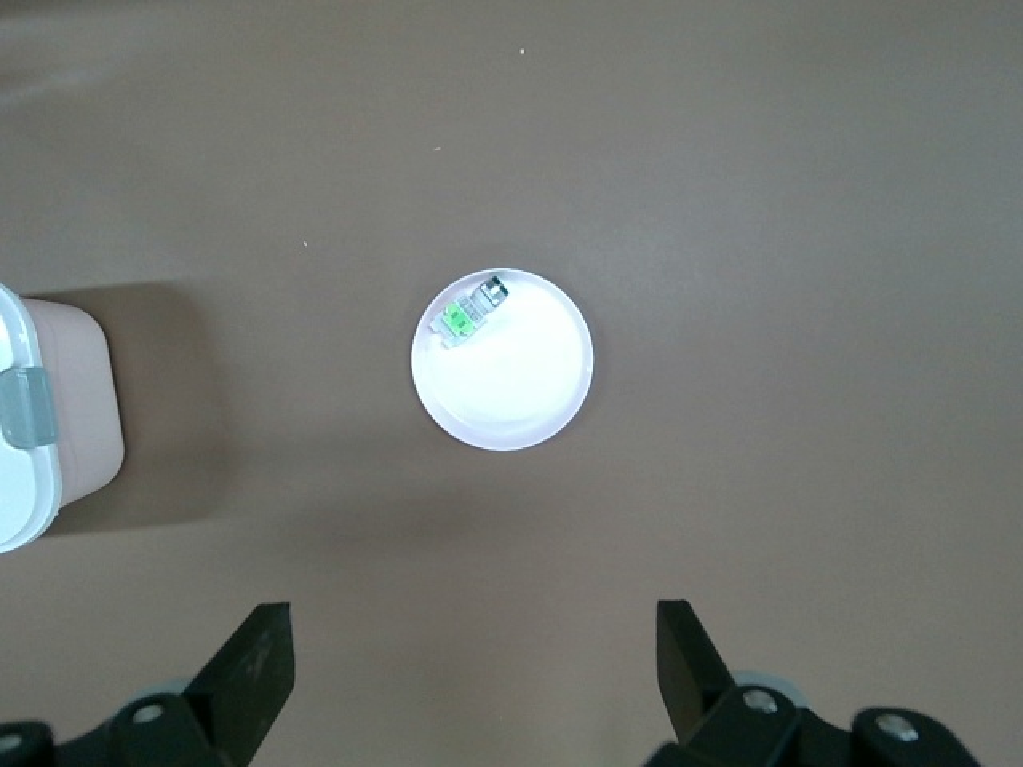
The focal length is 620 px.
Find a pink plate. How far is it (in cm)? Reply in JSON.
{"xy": [529, 393], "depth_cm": 64.4}
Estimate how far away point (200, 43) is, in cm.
62.6
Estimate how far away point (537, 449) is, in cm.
65.5
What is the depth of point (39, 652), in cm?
68.3
